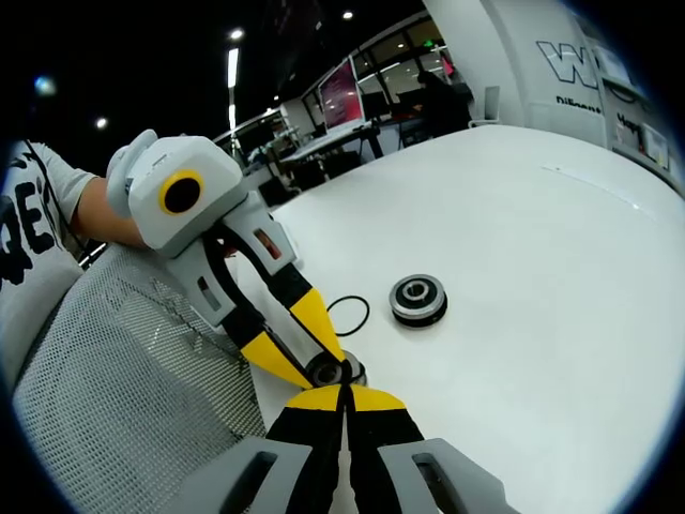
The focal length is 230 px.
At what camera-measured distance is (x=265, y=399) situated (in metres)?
0.154

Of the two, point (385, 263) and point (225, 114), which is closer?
point (385, 263)

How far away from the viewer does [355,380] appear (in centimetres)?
12.7

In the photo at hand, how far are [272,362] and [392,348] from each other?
0.274 ft

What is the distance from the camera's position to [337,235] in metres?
0.309

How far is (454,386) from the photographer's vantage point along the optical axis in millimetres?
116

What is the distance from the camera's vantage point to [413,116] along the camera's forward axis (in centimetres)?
144.4

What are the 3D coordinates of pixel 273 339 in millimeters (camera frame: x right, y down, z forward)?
(-43, 41, 127)

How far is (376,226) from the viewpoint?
29.1cm

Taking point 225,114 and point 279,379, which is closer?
point 279,379

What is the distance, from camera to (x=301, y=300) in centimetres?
13.2

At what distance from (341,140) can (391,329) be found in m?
0.597

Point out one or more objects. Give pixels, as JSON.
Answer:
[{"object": "loose rubber ring", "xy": [345, 315]}]

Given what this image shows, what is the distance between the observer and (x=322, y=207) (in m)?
0.419

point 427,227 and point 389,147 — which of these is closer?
point 427,227

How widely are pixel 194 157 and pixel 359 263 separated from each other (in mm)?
189

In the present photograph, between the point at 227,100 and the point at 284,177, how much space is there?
1863 millimetres

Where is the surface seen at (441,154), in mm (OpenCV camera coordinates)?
(229, -278, 451)
